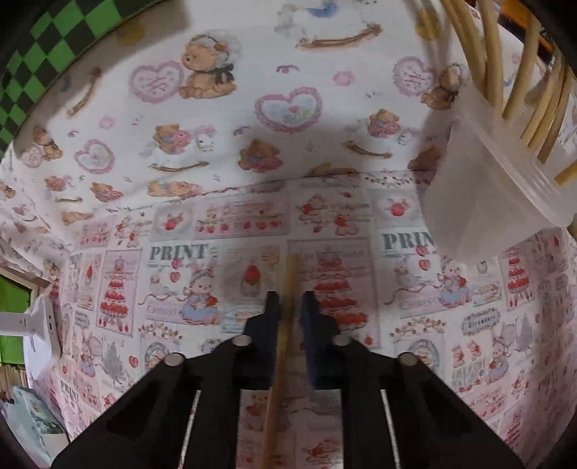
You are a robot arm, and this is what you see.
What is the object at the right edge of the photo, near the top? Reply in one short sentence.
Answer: It is a white cup holding several wooden sticks.
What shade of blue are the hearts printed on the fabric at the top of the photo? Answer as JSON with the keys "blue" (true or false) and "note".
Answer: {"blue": false, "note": "The hearts are pink, not blue."}
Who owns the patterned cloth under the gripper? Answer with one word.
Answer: Unknown
Tell me how far into the scene the single wooden chopstick located at 290,274 sits, measured from the camera. [inches]
Answer: 5.4 inches
